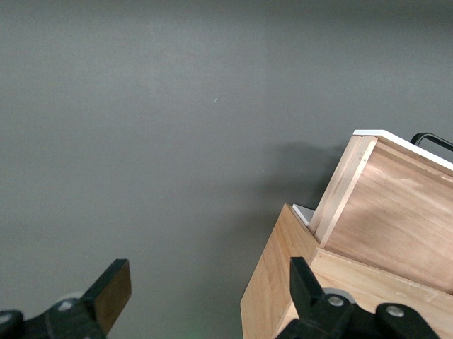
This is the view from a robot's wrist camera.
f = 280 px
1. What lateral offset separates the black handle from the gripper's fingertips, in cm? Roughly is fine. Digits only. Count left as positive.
-29
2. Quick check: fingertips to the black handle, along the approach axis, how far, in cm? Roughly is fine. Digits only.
26
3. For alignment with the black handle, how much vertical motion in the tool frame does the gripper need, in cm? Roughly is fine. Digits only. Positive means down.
-9
